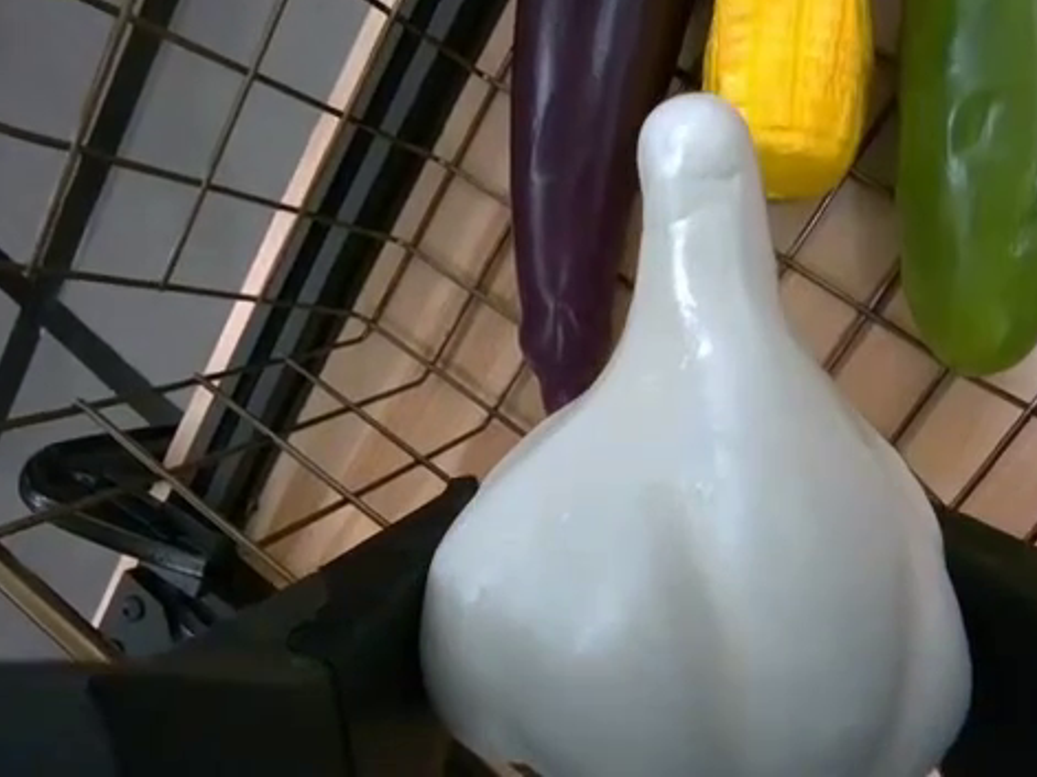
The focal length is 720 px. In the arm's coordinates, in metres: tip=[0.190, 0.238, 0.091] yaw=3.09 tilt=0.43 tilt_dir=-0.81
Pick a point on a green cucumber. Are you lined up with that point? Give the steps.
Green cucumber: pixel (1016, 163)
Going straight down, the gripper lands at: (680, 512)
Gap right in the picture ≈ 0.056 m
Gap up in the picture ≈ 0.062 m
Picture right, in the arm's axes = (cos(yaw), sin(yaw)) = (cos(3.09), sin(3.09)) = (-0.999, 0.052)
Picture up, in the arm's axes = (-sin(yaw), cos(yaw)) = (-0.052, -0.999)
Move = gap right × picture right + gap up × picture up = 0.056 × (-0.999, 0.052) + 0.062 × (-0.052, -0.999) = (-0.059, -0.059) m
New position = tip + move = (0.190, 0.238) + (-0.059, -0.059) = (0.131, 0.179) m
Distance to move = √((-0.059)² + (-0.059)²) = 0.083 m
Lined up (within 0.02 m)? 0.083 ≥ 0.02, so no
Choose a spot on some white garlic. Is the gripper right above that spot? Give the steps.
White garlic: pixel (699, 535)
Going straight down, the gripper lands at: (680, 512)
Gap right in the picture ≈ 0.012 m
Gap up in the picture ≈ 0.009 m, ignoring height (the point only appears below the landing spot because of the viewpoint)
Picture right, in the arm's axes = (cos(yaw), sin(yaw)) = (cos(3.09), sin(3.09)) = (-0.999, 0.052)
Picture up, in the arm's axes = (-sin(yaw), cos(yaw)) = (-0.052, -0.999)
Move = gap right × picture right + gap up × picture up = 0.012 × (-0.999, 0.052) + 0.009 × (-0.052, -0.999) = (-0.012, -0.008) m
New position = tip + move = (0.190, 0.238) + (-0.012, -0.008) = (0.178, 0.230) m
Distance to move = √((-0.012)² + (-0.008)²) = 0.014 m
Lined up (within 0.02 m)? 0.014 < 0.02, so yes
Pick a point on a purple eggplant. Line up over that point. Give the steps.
Purple eggplant: pixel (575, 163)
Going straight down, the gripper lands at: (680, 512)
Gap right in the picture ≈ -0.040 m
Gap up in the picture ≈ 0.070 m
Picture right, in the arm's axes = (cos(yaw), sin(yaw)) = (cos(3.09), sin(3.09)) = (-0.999, 0.052)
Picture up, in the arm's axes = (-sin(yaw), cos(yaw)) = (-0.052, -0.999)
Move = gap right × picture right + gap up × picture up = -0.040 × (-0.999, 0.052) + 0.070 × (-0.052, -0.999) = (0.036, -0.072) m
New position = tip + move = (0.190, 0.238) + (0.036, -0.072) = (0.226, 0.166) m
Distance to move = √(0.036² + (-0.072)²) = 0.080 m
Lined up before moving (within 0.02 m)? 0.080 ≥ 0.02, so no
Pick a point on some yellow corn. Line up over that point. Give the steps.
Yellow corn: pixel (789, 71)
Going straight down, the gripper lands at: (680, 512)
Gap right in the picture ≈ 0.011 m
Gap up in the picture ≈ 0.084 m
Picture right, in the arm's axes = (cos(yaw), sin(yaw)) = (cos(3.09), sin(3.09)) = (-0.999, 0.052)
Picture up, in the arm's axes = (-sin(yaw), cos(yaw)) = (-0.052, -0.999)
Move = gap right × picture right + gap up × picture up = 0.011 × (-0.999, 0.052) + 0.084 × (-0.052, -0.999) = (-0.015, -0.083) m
New position = tip + move = (0.190, 0.238) + (-0.015, -0.083) = (0.175, 0.155) m
Distance to move = √((-0.015)² + (-0.083)²) = 0.084 m
Lined up before moving (within 0.02 m)? 0.084 ≥ 0.02, so no
